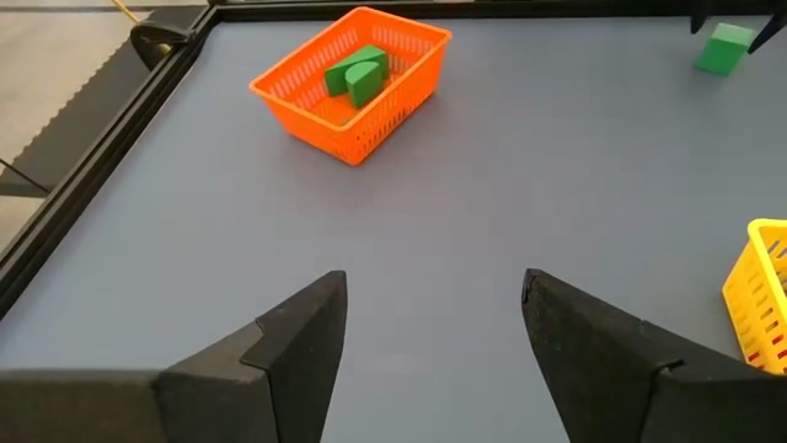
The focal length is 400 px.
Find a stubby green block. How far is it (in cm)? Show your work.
Position in the image: (728, 43)
Endpoints: (708, 39), (740, 58)
Size in pixels = √((740 − 708)² + (58 − 39)²) = 37 px
Real size ≈ 3.1 cm
Depth = focal length × real size ÷ size in pixels = 400 × 3.1 ÷ 37 = 33.5 cm
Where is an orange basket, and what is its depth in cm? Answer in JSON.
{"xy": [342, 129], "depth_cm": 29.7}
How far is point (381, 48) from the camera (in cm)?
40.7
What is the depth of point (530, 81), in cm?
39.2
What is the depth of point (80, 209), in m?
0.353
